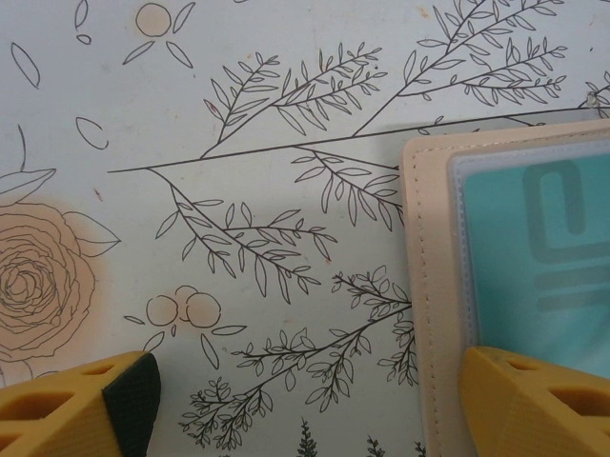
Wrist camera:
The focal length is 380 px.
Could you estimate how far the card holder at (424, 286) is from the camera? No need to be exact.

Approximately 10 cm.

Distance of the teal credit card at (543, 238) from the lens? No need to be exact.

Approximately 9 cm.

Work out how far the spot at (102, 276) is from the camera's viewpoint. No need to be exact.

Approximately 10 cm.

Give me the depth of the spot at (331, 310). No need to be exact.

Approximately 10 cm.

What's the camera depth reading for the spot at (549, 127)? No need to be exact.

Approximately 10 cm.

